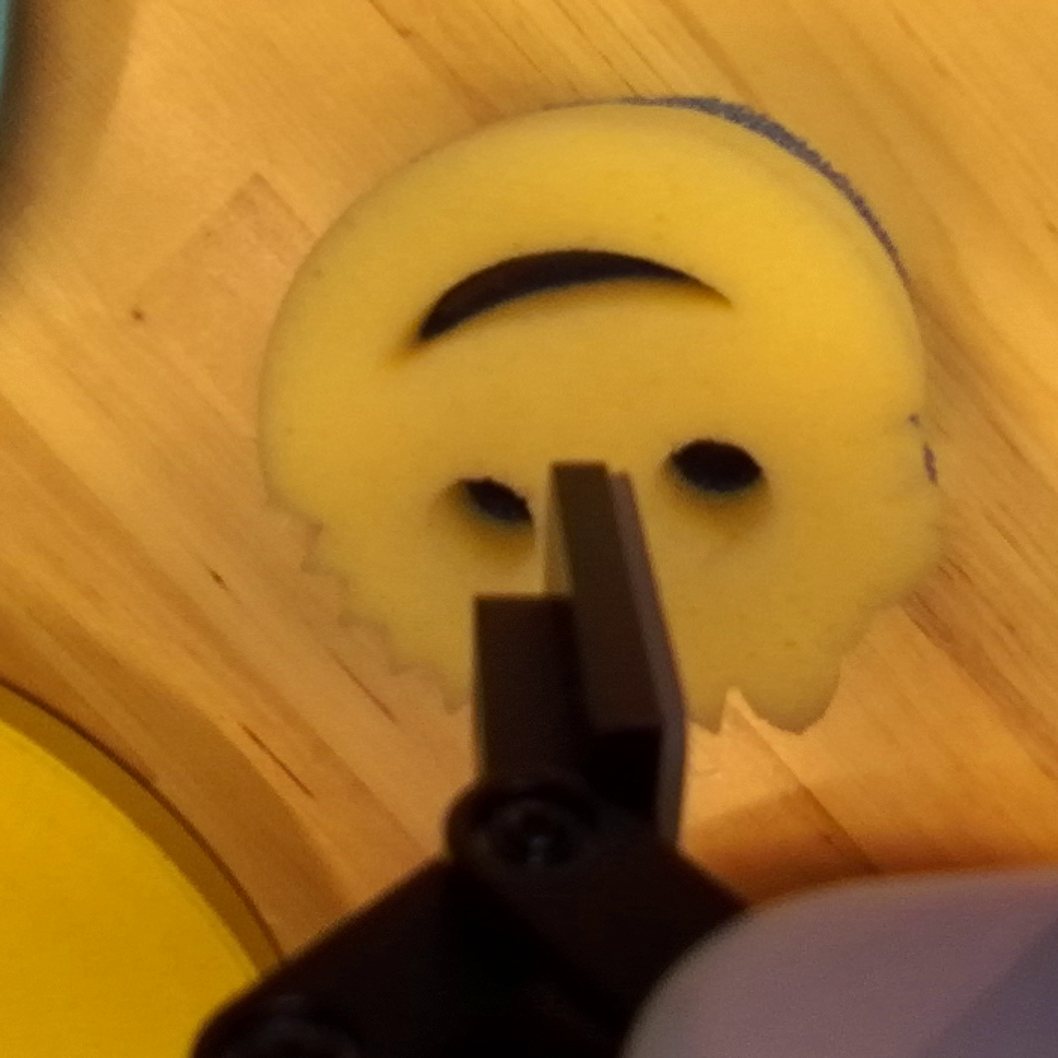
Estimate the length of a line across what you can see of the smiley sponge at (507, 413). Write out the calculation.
Actual size: about 9.3 cm
Endpoints: (260, 413), (918, 413)
Size in the image = 918 - 260 = 658 px
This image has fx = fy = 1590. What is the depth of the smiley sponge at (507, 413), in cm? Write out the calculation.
Distance from the camera = focal length * actual size / size in the image = 1590 * 9.3 / 658 = 22.5 cm
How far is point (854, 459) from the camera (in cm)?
21.7
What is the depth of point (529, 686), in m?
0.118
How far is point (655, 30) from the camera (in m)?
0.251
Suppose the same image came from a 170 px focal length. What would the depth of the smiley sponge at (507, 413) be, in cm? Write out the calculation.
Distance from the camera = focal length * actual size / size in the image = 170 * 9.3 / 658 = 2.4 cm
